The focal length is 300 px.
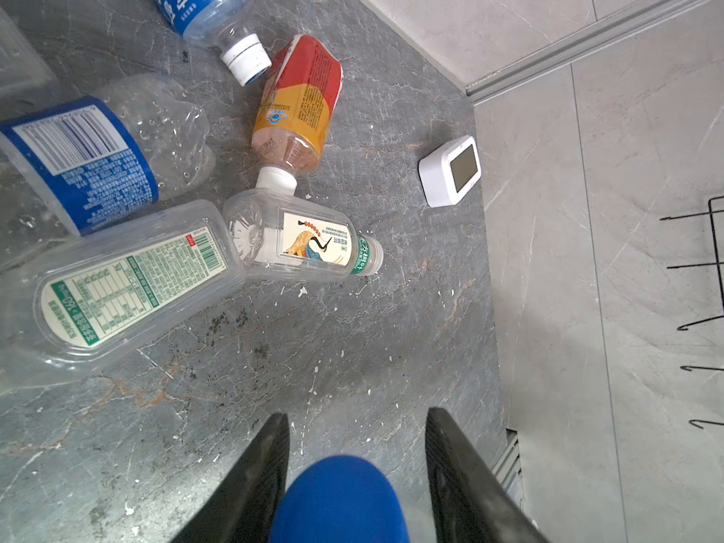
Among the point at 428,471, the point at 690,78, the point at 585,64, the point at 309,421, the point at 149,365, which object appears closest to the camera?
the point at 428,471

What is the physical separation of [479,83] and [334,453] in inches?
28.53

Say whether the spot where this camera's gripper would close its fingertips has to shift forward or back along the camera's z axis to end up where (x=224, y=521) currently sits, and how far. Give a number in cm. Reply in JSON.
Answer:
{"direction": "back", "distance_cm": 3.7}

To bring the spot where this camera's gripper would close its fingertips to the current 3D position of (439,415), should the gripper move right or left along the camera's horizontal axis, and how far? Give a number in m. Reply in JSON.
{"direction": "right", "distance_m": 0.025}

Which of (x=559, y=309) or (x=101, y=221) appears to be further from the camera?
(x=559, y=309)

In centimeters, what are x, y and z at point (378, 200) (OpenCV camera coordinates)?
(2.2, -8.7, 39.2)

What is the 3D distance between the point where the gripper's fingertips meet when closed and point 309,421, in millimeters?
218

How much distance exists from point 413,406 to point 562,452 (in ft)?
1.509

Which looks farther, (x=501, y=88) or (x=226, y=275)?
(x=501, y=88)

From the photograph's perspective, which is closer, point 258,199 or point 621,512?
point 258,199

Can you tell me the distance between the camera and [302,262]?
21.9 centimetres

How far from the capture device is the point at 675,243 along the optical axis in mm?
516

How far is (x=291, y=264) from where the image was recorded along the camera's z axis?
0.212 metres

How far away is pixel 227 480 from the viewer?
6.8 cm

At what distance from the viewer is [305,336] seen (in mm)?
294

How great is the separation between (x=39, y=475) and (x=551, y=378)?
76.5 centimetres

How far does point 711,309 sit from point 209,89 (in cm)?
75.6

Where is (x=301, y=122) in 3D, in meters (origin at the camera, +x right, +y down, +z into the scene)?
(-0.048, -0.110, 0.233)

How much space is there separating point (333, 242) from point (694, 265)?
62.4cm

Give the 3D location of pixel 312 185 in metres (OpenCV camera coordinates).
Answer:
(-0.052, -0.085, 0.312)

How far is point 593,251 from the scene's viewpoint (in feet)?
1.943

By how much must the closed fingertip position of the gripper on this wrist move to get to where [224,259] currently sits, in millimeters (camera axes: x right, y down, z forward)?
(-81, -54, 86)

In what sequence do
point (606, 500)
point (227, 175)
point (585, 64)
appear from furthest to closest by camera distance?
point (606, 500) → point (585, 64) → point (227, 175)

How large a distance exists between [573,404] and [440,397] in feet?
1.177

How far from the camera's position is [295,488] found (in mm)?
77

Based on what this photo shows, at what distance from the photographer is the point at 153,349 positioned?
0.203m

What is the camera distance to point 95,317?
137 mm
